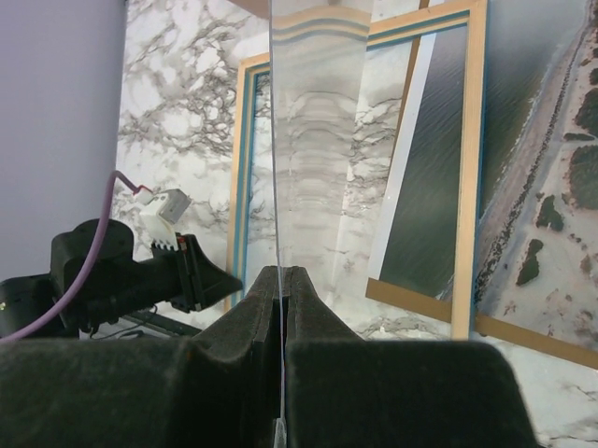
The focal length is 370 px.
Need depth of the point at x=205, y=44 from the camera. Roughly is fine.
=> Maybe 62 cm.
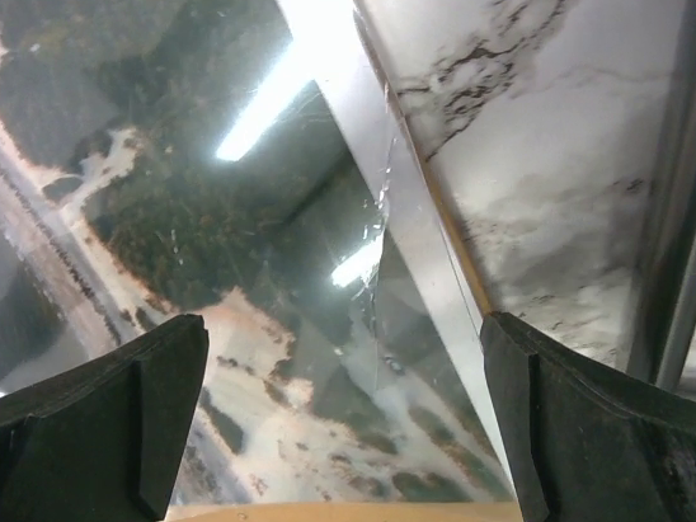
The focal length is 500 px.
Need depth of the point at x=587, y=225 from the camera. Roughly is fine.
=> Maybe 13 cm.
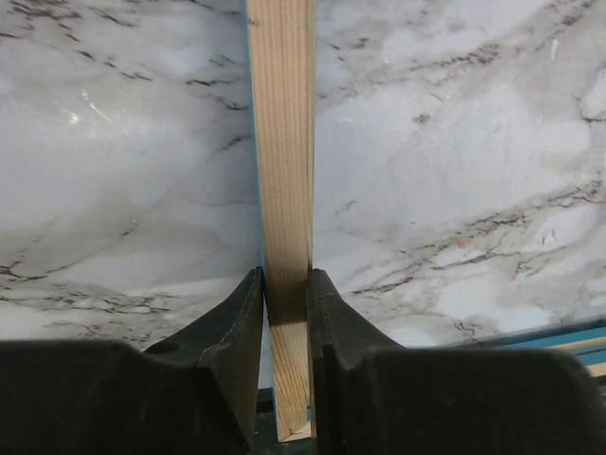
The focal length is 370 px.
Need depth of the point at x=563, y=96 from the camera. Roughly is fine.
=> Maybe 14 cm.
